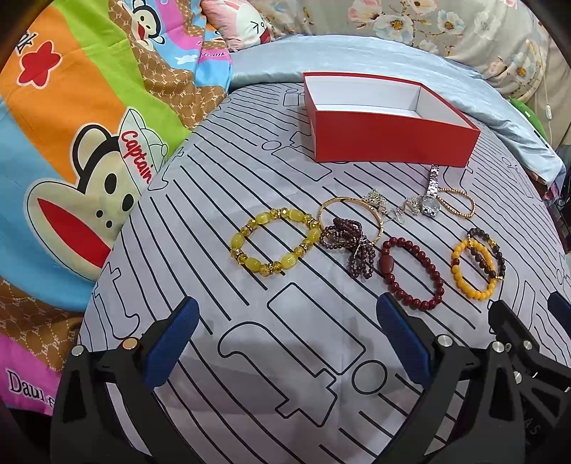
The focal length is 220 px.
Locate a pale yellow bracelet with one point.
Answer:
(249, 262)

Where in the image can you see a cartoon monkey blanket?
(71,142)

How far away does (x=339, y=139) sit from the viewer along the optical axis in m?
0.219

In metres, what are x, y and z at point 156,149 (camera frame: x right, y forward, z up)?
(-0.193, 0.271, 0.124)

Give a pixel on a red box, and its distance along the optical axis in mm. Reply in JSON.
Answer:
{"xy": [389, 139], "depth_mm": 215}

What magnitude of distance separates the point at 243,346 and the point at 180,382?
0.203ft

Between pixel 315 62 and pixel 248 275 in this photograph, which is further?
pixel 315 62

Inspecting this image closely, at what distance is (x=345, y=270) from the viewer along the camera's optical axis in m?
0.170

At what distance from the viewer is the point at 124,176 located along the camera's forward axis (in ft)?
0.728

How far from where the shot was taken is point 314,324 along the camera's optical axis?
0.147m

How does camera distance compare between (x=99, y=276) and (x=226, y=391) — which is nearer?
(x=226, y=391)

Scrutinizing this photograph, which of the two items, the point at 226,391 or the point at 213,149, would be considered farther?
the point at 213,149

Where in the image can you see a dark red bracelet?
(425,271)

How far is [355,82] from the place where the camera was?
0.310 m

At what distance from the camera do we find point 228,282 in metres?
0.173

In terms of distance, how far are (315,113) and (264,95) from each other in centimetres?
27.2

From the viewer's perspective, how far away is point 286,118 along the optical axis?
1.046 feet

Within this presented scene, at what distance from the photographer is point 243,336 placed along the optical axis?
0.145m

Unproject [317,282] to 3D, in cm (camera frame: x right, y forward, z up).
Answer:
(2.5, 16.6, -3.9)

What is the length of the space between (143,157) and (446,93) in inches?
25.66

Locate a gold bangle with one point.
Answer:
(332, 207)

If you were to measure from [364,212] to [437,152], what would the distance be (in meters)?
0.149
